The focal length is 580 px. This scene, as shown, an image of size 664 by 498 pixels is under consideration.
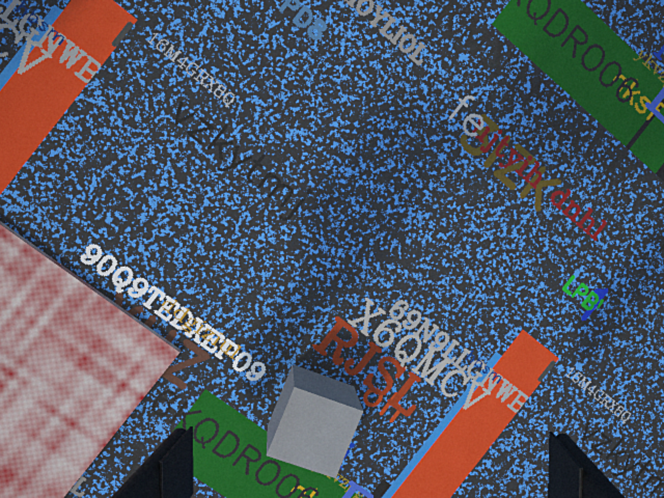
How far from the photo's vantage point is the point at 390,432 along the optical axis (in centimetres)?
20.3

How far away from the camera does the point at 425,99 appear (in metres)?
0.192

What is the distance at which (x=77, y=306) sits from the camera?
0.610 feet

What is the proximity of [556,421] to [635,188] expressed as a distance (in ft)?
0.289

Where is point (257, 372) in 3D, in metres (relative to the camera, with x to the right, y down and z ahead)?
(-0.025, 0.041, 0.196)

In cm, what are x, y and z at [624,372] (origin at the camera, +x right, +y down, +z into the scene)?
(10.6, 4.5, 20.8)

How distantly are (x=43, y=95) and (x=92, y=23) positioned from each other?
1.05 inches

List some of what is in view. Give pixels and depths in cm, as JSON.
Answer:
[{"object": "cube", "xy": [313, 421], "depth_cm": 17.6}]

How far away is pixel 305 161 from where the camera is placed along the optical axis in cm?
19.0

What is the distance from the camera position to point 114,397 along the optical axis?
190 millimetres

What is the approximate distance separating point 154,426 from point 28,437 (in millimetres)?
38

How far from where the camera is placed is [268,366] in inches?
7.73

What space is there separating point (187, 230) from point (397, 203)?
0.069 meters

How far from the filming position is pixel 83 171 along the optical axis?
0.185 m

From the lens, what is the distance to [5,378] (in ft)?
0.612
